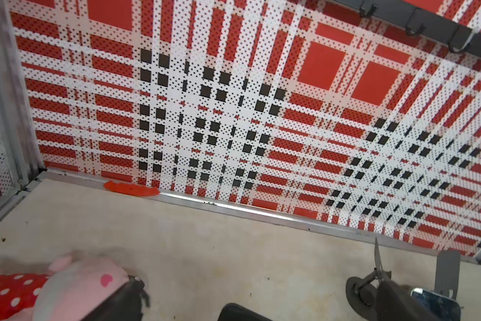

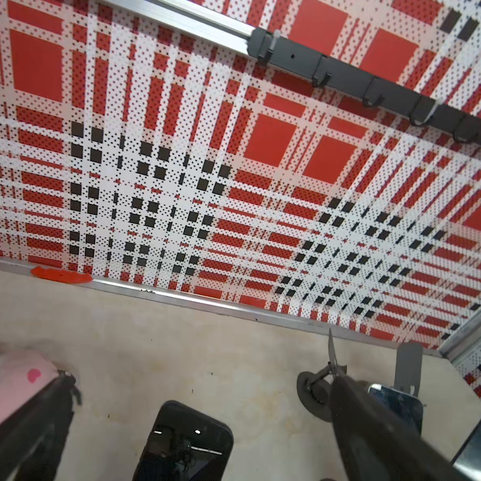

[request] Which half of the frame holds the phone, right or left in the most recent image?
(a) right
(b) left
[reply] (a)
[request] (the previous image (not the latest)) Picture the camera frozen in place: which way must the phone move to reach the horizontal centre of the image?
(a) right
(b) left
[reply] (b)
